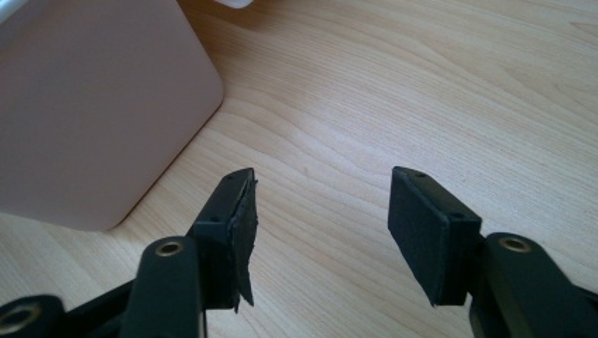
Input: What depth does the camera see the spot at pixel x=193, y=264 at? A rough figure will do. Don't use digits.
Output: six centimetres
Input: What distance separates the spot at pixel x=402, y=104 from the camera? A rough figure will do. Don't use digits.
Output: twenty-one centimetres
Input: Give the depth of the spot at pixel x=588, y=134 relative to the camera. A rough figure will do. Don't use digits.
Output: eighteen centimetres
Input: Judge whether the spot at pixel x=329, y=314 lies more than 30 centimetres away from the camera.
Output: no
Input: i need the depth for the spot at pixel x=175, y=209
A rough figure will do. Don't use digits.
Output: twenty-one centimetres
Input: What's the distance between the spot at pixel x=175, y=209 and the spot at pixel x=402, y=104? A rough figure will do. Don't use digits.
Output: seventeen centimetres
Input: Need depth of the spot at pixel x=408, y=126 from the camera. A rough figure will do. Don't use digits.
Output: twenty centimetres
Input: How far back from the lens is the spot at pixel x=257, y=265? A rough figure will do. Don't use digits.
Output: eighteen centimetres
